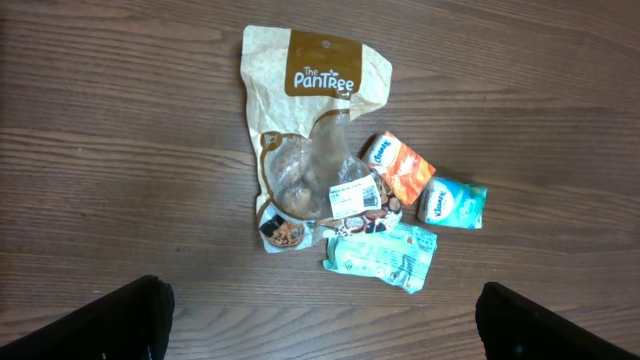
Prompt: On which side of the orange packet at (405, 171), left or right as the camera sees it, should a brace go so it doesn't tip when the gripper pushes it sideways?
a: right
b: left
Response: a

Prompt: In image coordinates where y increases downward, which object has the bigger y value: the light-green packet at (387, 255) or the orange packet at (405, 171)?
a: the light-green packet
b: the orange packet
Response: a

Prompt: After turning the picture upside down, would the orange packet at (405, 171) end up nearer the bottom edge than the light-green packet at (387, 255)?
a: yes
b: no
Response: a

